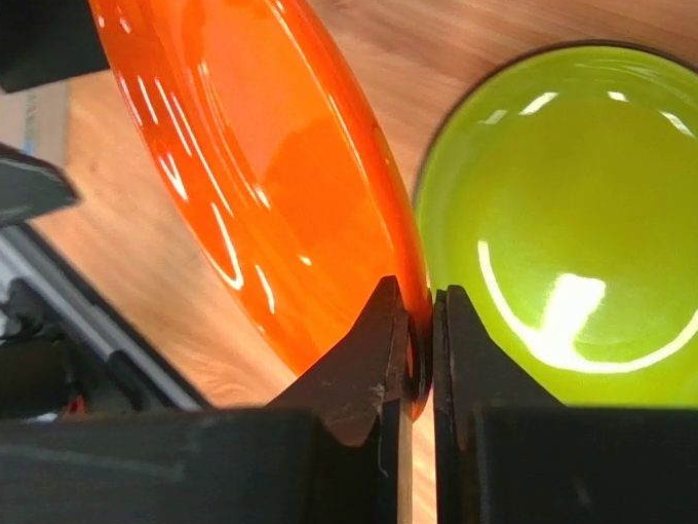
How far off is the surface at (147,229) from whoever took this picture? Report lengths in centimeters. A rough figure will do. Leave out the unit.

48

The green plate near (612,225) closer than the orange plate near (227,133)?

No.

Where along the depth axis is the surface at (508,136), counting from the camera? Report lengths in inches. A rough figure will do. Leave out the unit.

10

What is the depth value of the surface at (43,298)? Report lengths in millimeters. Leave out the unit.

592

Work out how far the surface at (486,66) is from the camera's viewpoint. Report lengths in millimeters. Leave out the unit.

286

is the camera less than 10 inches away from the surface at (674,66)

Yes.

